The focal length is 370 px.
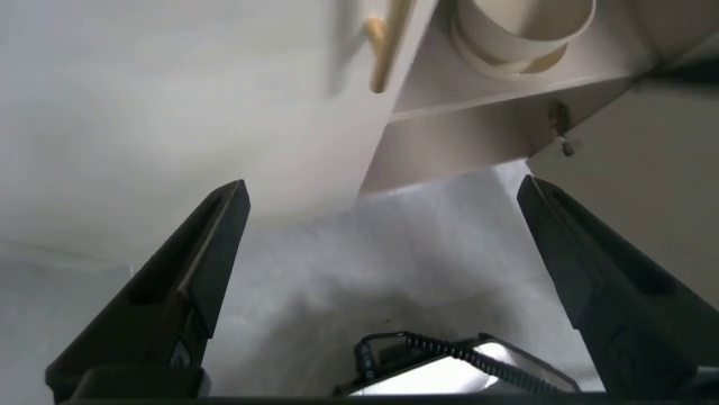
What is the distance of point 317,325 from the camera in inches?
27.67

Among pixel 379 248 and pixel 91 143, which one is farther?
pixel 379 248

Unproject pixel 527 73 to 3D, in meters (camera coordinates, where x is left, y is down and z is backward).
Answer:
(-0.199, -0.159, -0.430)

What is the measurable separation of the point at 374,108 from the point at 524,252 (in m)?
0.62

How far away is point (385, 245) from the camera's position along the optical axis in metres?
0.75

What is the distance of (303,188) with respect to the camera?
0.48m

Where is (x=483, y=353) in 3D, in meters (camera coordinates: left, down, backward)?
(-0.166, 0.195, -0.485)

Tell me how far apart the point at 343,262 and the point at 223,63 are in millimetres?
567

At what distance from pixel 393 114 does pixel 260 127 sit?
0.16 metres

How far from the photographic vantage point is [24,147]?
223 millimetres

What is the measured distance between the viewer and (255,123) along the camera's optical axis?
278 mm

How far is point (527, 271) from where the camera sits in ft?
2.59

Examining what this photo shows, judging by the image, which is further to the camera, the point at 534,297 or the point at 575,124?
the point at 534,297

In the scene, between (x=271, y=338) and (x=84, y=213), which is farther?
(x=271, y=338)

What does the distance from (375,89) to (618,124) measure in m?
0.48

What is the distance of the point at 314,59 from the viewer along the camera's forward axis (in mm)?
223

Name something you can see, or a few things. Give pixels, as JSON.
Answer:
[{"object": "bowl", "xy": [522, 27]}]

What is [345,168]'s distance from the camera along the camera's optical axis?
1.474ft
